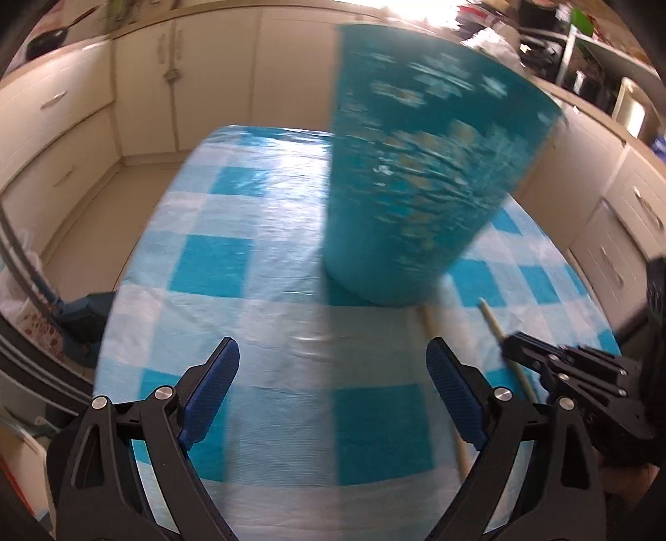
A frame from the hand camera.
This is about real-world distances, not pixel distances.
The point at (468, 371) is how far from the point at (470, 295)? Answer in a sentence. In the real scene, the point at (470, 295) and the point at (468, 371) are separated by 13.3 centimetres, point to point.
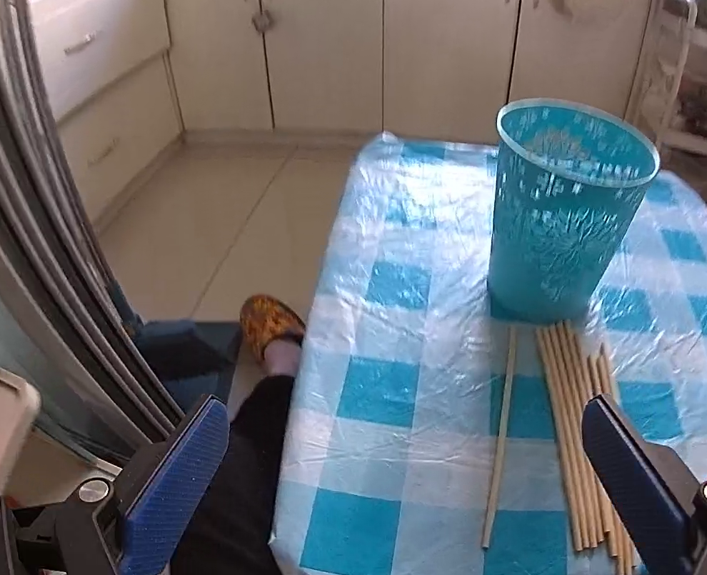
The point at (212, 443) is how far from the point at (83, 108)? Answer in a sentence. In the real scene, the point at (83, 108) and the point at (212, 443) are separated by 120.3 centimetres, point to point.
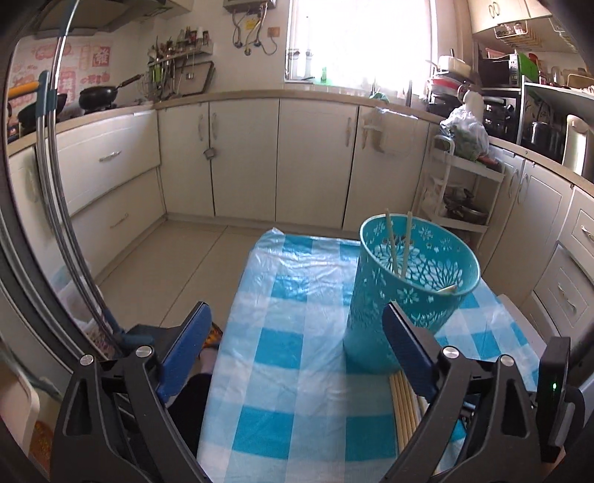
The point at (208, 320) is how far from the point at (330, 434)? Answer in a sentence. In the real scene, the point at (330, 434) and the point at (208, 320) are separated by 18.9 centimetres, point to point.
